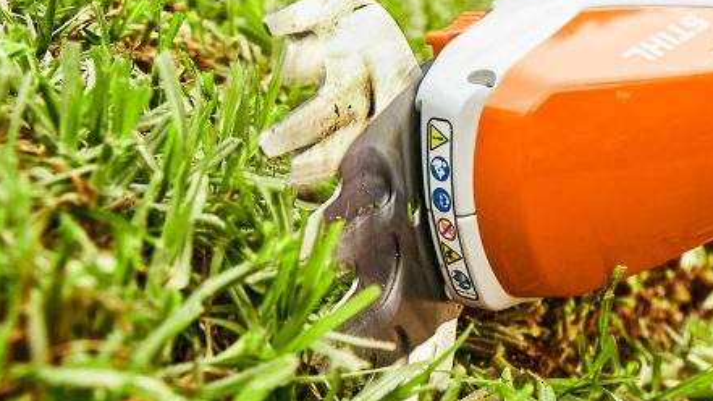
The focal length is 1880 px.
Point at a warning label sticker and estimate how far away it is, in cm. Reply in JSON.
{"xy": [445, 206], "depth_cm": 62.7}
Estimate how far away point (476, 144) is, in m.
0.618
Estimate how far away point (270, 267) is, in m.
0.578
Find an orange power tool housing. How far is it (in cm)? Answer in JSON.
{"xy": [618, 125], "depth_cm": 62.2}
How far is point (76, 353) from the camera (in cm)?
49.5
